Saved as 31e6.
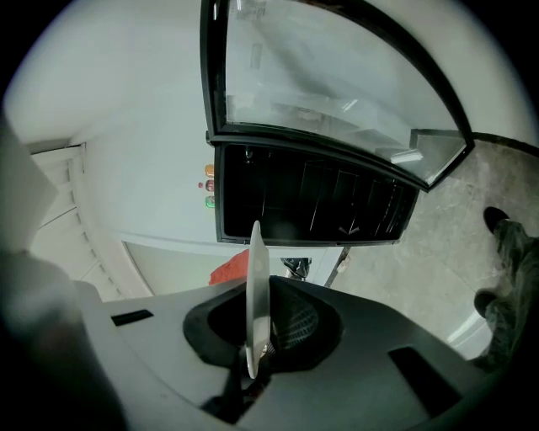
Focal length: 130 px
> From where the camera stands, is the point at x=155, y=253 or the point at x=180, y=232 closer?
The point at x=180, y=232.
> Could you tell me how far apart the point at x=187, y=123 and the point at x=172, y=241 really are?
Approximately 87.8 centimeters.
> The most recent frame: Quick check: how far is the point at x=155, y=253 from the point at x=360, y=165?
Approximately 177.6 centimeters.
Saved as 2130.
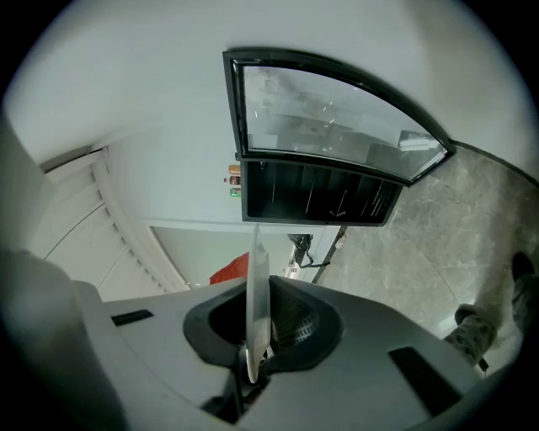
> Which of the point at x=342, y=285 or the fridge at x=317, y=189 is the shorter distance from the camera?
The fridge at x=317, y=189.
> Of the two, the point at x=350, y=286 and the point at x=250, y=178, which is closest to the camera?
The point at x=250, y=178.
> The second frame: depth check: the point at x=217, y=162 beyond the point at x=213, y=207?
No.
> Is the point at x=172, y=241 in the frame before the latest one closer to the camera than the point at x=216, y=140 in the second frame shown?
No.
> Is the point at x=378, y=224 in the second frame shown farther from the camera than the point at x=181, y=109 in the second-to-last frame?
Yes.
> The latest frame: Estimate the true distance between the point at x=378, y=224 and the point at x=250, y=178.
Approximately 94.4 centimeters.
